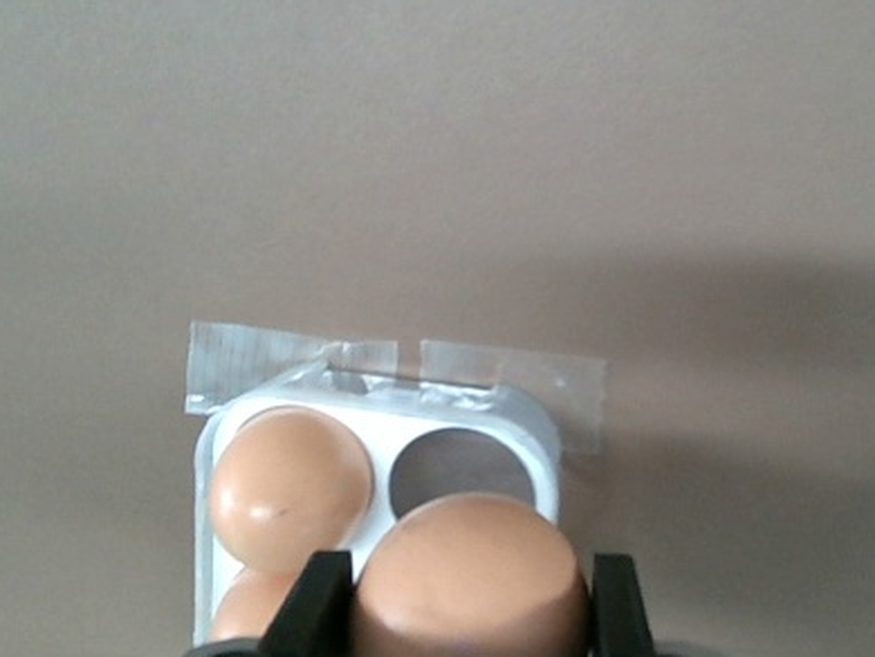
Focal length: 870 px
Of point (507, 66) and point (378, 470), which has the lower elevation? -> point (507, 66)
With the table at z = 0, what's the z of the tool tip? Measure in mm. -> ~105 millimetres
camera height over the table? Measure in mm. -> ~253 millimetres
